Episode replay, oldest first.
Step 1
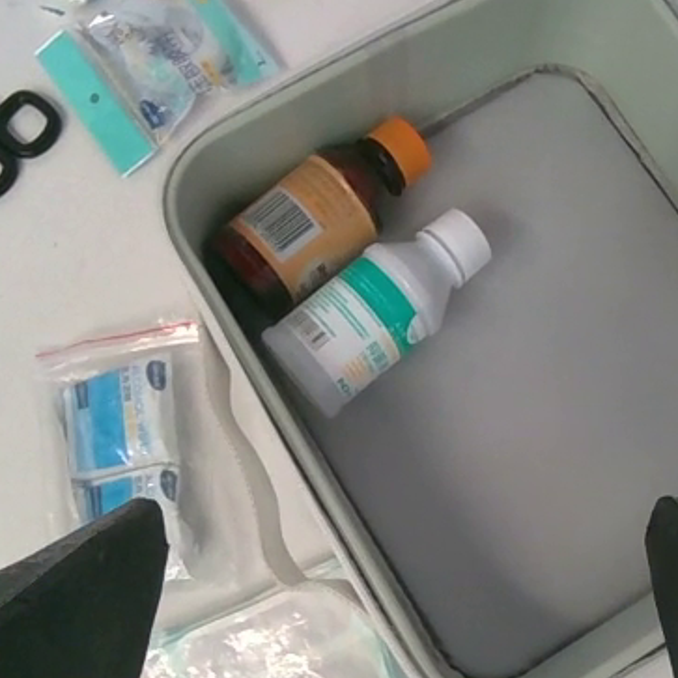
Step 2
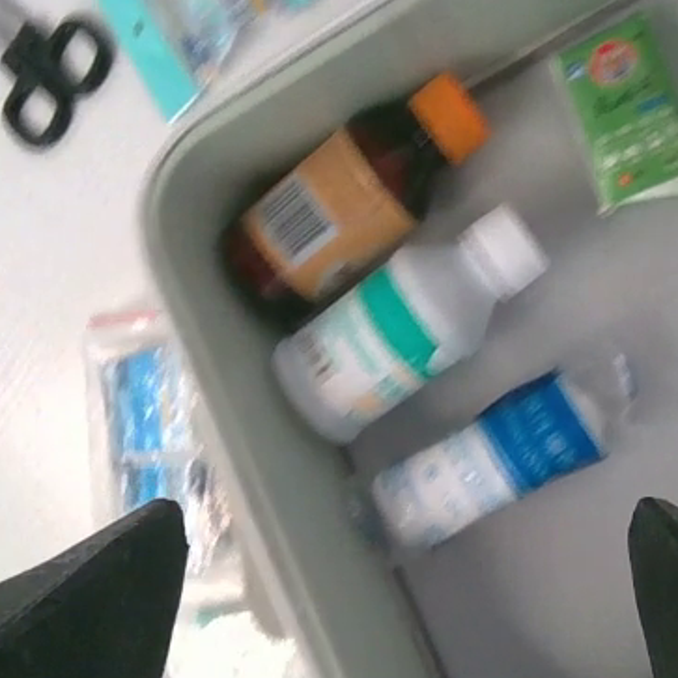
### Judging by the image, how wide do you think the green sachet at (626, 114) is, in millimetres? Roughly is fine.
Approx. 32mm.

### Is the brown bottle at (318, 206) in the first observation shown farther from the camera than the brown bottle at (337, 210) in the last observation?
Yes.

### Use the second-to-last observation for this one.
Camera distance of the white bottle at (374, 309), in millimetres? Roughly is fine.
Approx. 321mm.

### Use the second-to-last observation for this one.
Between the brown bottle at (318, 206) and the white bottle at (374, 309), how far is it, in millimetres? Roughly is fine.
Approx. 51mm.

